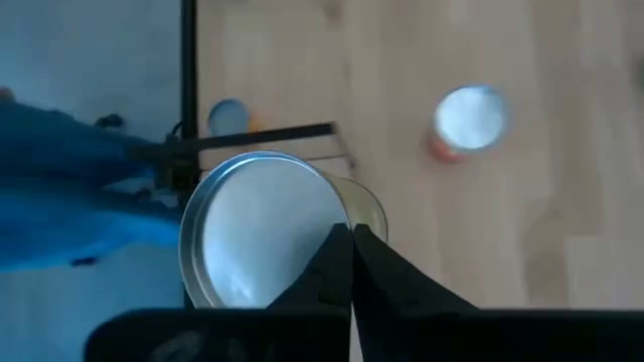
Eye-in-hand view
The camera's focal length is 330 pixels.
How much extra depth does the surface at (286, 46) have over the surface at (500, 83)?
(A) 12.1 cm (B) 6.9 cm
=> B
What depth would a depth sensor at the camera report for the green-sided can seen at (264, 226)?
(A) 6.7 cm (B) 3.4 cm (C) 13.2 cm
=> C
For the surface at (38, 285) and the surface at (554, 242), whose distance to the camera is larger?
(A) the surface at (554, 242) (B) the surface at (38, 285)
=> B
